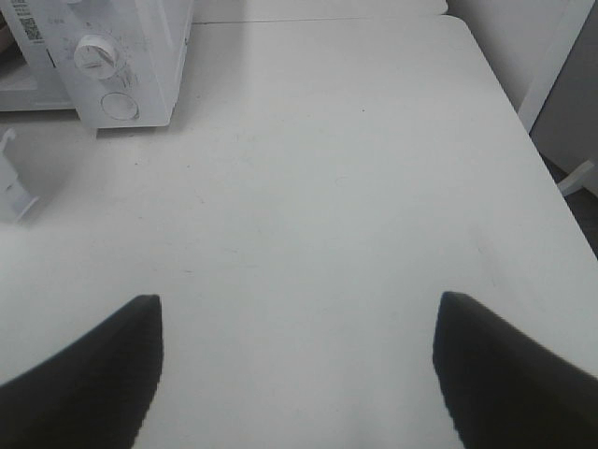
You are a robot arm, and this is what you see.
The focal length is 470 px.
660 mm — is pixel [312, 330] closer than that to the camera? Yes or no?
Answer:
yes
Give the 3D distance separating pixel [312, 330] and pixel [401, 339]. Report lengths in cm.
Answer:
7.1 cm
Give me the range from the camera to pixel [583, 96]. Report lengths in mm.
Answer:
1287 mm
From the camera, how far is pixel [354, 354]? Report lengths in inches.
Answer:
14.3 in
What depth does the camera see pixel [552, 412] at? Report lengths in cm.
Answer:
7.2 cm
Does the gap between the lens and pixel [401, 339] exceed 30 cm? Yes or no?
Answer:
yes
